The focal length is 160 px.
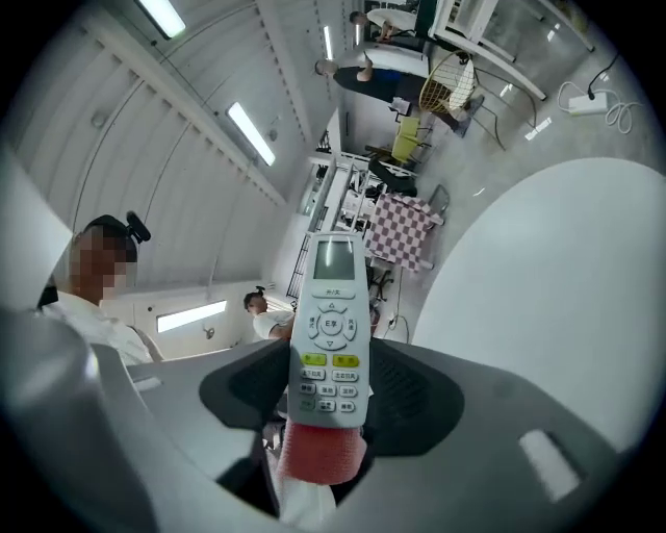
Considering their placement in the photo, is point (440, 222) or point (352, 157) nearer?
point (440, 222)

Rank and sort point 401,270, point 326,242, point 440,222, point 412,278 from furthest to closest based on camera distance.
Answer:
point 401,270
point 412,278
point 440,222
point 326,242

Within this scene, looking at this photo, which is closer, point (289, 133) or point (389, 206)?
point (389, 206)

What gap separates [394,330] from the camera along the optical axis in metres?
1.953

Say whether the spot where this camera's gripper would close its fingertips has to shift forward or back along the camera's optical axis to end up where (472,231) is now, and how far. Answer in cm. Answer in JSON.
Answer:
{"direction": "forward", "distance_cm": 13.8}

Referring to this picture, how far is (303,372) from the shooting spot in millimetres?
85

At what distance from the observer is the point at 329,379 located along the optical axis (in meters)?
0.084

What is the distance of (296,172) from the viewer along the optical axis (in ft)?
12.717

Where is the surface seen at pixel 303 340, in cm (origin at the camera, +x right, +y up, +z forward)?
(-1.8, -4.9, 9.4)

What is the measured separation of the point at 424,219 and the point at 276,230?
348.3cm

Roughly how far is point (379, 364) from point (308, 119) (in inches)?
177.87

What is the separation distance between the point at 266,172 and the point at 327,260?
137.08 inches

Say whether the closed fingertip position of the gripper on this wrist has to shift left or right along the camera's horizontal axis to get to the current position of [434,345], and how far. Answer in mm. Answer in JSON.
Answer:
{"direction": "right", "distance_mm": 214}

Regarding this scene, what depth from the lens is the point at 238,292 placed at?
315.6 cm

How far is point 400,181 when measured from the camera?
1.615 meters

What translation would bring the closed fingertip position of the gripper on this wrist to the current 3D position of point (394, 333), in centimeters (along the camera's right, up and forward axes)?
(84.8, -87.7, 181.7)

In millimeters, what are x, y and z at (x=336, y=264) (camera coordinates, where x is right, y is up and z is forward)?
(3, 0, 113)

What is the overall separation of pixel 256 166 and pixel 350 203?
88.05 inches

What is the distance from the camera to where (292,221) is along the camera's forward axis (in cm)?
451.0

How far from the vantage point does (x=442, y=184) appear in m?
1.716

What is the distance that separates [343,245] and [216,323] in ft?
12.036

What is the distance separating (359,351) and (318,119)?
16.939 feet

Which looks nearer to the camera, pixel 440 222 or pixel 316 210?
pixel 440 222

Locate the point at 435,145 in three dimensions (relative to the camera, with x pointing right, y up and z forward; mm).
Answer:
(1857, 2143, 2115)

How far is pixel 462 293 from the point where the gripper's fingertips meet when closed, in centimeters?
28.1

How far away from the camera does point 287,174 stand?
3.508 metres

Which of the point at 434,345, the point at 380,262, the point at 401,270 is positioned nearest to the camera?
the point at 434,345
